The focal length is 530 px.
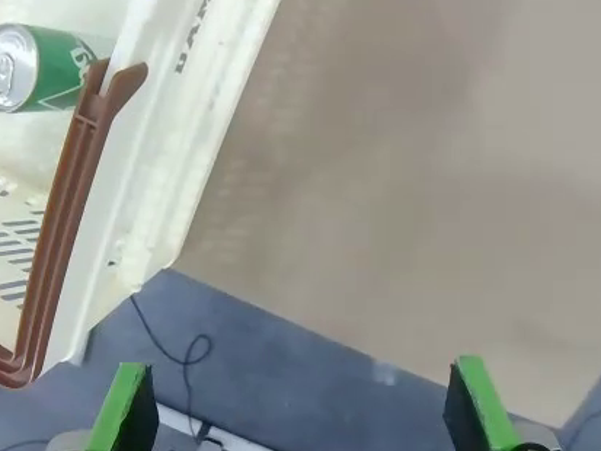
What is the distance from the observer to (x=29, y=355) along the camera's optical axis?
0.692 ft

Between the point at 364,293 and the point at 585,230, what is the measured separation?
0.588ft

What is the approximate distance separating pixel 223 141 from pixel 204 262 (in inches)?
3.77

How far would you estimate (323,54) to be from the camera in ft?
1.182

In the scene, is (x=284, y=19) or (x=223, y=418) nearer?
(x=284, y=19)

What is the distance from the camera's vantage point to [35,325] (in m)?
0.206

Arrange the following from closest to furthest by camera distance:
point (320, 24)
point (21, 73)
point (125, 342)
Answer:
point (21, 73) < point (320, 24) < point (125, 342)

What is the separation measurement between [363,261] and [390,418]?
1.142m

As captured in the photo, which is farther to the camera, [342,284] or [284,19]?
[342,284]

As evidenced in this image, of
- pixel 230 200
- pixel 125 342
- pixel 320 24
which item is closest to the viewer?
pixel 320 24

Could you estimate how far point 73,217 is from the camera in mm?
194

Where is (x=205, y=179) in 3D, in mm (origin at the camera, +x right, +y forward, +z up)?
(-70, 385, 34)

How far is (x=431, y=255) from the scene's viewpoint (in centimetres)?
38.4

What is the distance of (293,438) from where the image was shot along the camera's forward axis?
4.743 ft

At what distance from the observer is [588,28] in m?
0.330

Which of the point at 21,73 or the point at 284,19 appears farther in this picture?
the point at 284,19

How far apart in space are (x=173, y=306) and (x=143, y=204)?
117.1cm

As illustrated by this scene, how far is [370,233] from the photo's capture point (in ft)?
1.266

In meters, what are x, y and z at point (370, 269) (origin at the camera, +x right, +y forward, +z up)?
(0.052, 0.393, -0.033)

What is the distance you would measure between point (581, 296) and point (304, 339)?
1.047m

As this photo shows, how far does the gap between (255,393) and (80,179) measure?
1.331 metres

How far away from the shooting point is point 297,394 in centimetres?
141.1

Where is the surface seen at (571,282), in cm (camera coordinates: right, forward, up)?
(21.2, 37.5, -4.4)
